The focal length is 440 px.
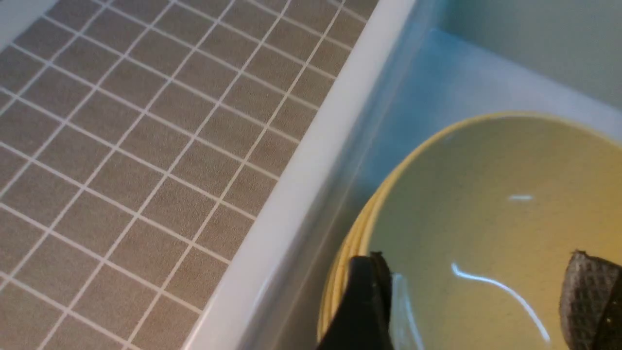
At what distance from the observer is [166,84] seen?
37.7 centimetres

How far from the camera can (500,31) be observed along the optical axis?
0.400 metres

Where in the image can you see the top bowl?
(486, 204)

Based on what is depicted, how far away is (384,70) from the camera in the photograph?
253mm

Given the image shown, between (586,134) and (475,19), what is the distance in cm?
20.1

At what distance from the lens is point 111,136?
1.147 feet

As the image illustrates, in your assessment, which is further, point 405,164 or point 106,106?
point 106,106

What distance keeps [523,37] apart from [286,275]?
0.324 m

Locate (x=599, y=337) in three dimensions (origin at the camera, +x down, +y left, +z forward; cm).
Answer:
(3.7, -6.7, 10.2)

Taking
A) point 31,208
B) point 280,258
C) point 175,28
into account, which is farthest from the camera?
point 175,28

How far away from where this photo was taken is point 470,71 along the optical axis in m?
0.417

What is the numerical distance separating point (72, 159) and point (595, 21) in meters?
0.429

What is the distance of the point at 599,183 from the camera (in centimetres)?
24.5

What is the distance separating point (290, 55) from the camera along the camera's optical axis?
0.403 meters

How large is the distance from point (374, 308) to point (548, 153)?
0.665 ft

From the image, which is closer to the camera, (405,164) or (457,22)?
(405,164)

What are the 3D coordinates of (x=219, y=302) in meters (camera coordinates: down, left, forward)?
(0.052, 0.039, 0.185)

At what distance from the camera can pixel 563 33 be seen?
1.234ft
